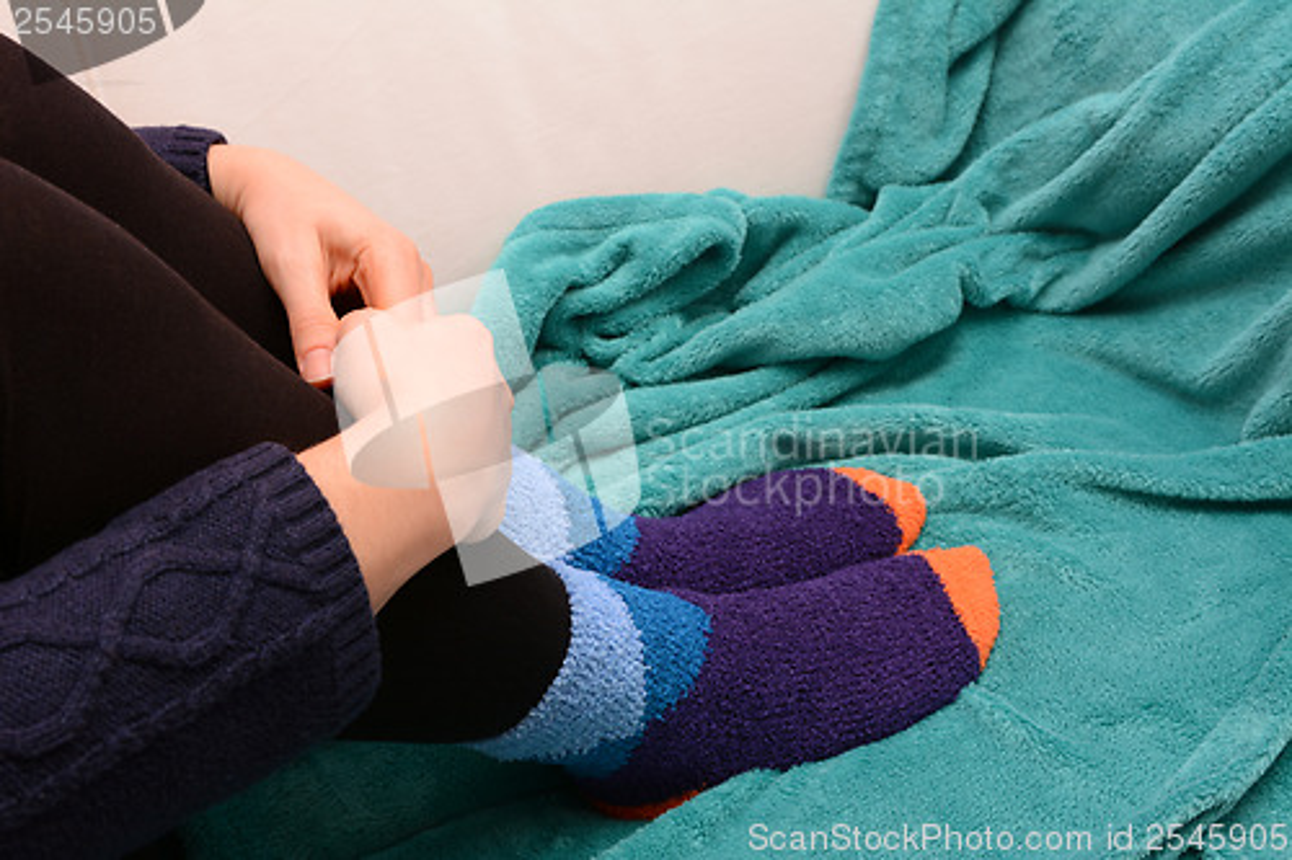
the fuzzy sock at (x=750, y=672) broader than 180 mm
No.
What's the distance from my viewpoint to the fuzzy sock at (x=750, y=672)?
I'd estimate 78.3 cm.
